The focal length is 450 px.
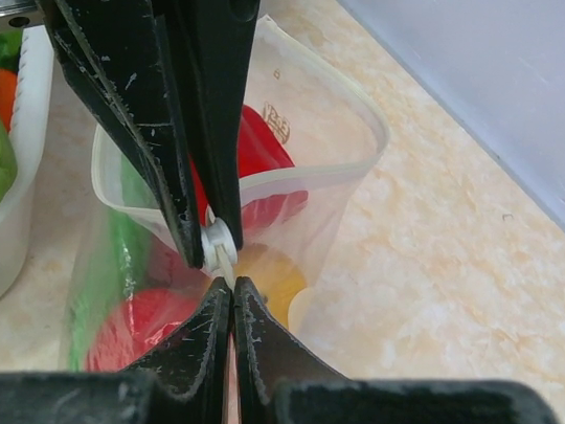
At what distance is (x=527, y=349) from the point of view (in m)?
0.457

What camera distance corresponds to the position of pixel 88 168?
1.347 feet

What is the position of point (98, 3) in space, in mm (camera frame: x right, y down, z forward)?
(-35, -40, 85)

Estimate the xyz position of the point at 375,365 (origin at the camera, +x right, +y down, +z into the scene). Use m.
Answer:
(0.080, 0.135, 0.400)

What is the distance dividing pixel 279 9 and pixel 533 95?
328mm

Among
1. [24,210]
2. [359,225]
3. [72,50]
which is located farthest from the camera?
[359,225]

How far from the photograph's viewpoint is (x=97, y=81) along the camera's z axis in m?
0.124

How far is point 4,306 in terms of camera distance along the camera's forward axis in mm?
331

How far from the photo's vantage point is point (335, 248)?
1.471 ft

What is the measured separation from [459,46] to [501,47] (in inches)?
2.05

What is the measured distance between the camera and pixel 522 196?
0.563m

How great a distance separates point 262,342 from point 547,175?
23.36 inches

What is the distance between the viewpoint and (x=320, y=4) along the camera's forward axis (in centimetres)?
63.5

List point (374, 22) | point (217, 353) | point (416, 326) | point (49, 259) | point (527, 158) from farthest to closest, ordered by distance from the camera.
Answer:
point (374, 22), point (527, 158), point (416, 326), point (49, 259), point (217, 353)

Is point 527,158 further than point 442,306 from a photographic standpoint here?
Yes

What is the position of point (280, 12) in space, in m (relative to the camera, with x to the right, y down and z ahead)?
(-0.003, -0.263, 0.604)

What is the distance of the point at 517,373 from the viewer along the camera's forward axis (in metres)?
0.440

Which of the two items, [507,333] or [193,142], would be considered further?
[507,333]

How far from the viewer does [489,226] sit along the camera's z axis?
1.713ft

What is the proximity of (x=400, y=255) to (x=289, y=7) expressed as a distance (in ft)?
1.197

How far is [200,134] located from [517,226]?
1.665 feet

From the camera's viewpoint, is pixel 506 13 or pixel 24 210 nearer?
pixel 24 210

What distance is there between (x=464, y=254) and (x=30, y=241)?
423 millimetres
